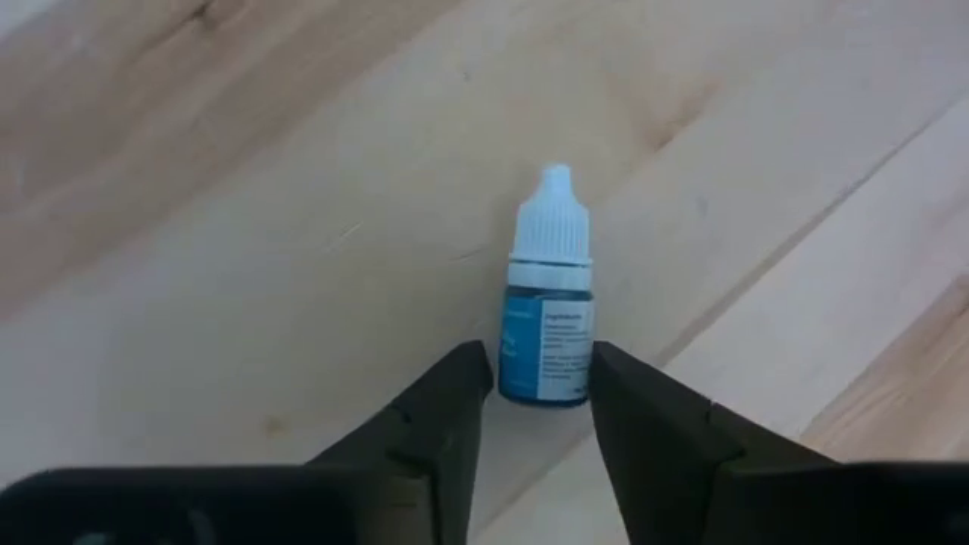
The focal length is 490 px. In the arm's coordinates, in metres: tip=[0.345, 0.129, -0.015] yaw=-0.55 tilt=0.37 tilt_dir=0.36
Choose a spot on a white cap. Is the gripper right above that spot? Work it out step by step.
White cap: at (550, 265)
Spot straight below the gripper: (535, 358)
Error right in the image ≈ -0.001 m
Error up in the image ≈ 0.021 m
Image right, in the arm's axes = (cos(yaw), sin(yaw)) = (cos(-0.55), sin(-0.55)) = (0.853, -0.523)
Image up, in the arm's axes = (-sin(yaw), cos(yaw)) = (0.523, 0.853)
Move = error right × image right + error up × image up = -0.001 × (0.853, -0.523) + 0.021 × (0.523, 0.853) = (0.010, 0.018) m
New position = tip + move = (0.345, 0.129) + (0.010, 0.018) = (0.355, 0.147) m
Length of the move = √(0.010² + 0.018²) = 0.021 m
Lined up (within 0.02 m)? 0.021 ≥ 0.02, so no
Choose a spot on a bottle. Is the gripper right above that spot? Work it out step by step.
Bottle: at (547, 317)
Spot straight below the gripper: (535, 358)
Error right in the image ≈ -0.002 m
Error up in the image ≈ 0.011 m
Image right, in the arm's axes = (cos(yaw), sin(yaw)) = (cos(-0.55), sin(-0.55)) = (0.853, -0.523)
Image up, in the arm's axes = (-sin(yaw), cos(yaw)) = (0.523, 0.853)
Move = error right × image right + error up × image up = -0.002 × (0.853, -0.523) + 0.011 × (0.523, 0.853) = (0.004, 0.010) m
New position = tip + move = (0.345, 0.129) + (0.004, 0.010) = (0.349, 0.139) m
Length of the move = √(0.004² + 0.010²) = 0.011 m
Lined up (within 0.02 m)? 0.011 < 0.02, so yes
